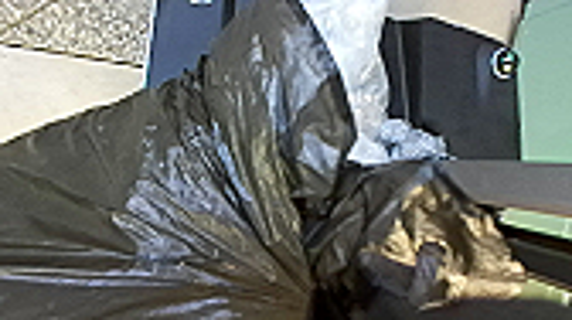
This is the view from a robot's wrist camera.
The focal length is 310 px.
farther from camera (the spot at x=73, y=62 vs the spot at x=464, y=56) = spot at x=73, y=62
nearer of the spot at x=59, y=80 and the spot at x=512, y=32 = spot at x=59, y=80
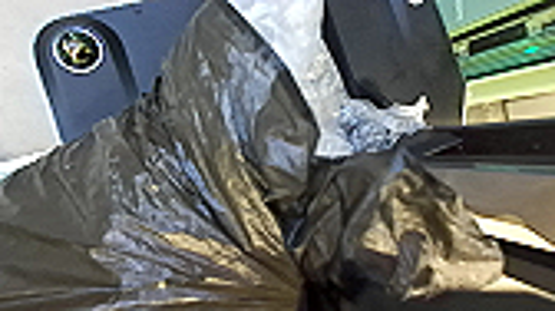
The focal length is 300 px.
farther from camera (the spot at x=160, y=253 vs the spot at x=437, y=74) = spot at x=437, y=74
